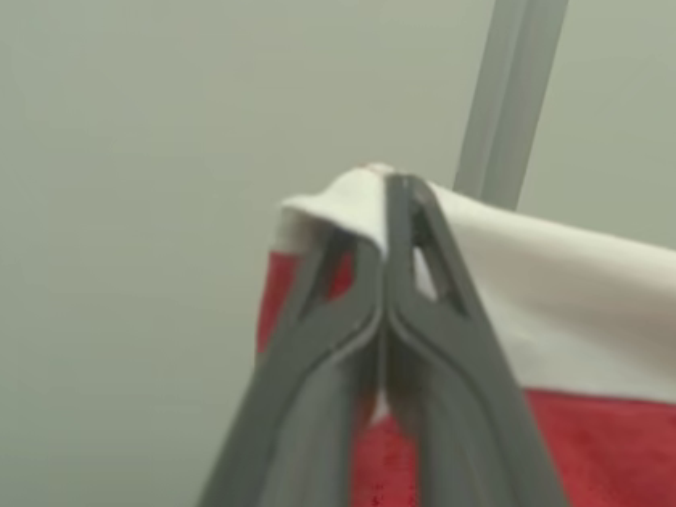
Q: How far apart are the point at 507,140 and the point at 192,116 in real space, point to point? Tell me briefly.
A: approx 235 mm
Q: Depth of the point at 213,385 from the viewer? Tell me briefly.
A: The point at 213,385 sits about 653 mm away.
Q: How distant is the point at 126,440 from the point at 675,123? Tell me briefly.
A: The distance is about 503 mm.
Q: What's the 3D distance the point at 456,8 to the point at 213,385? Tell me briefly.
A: Around 356 mm.
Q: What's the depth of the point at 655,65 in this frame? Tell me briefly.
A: Depth: 584 mm.
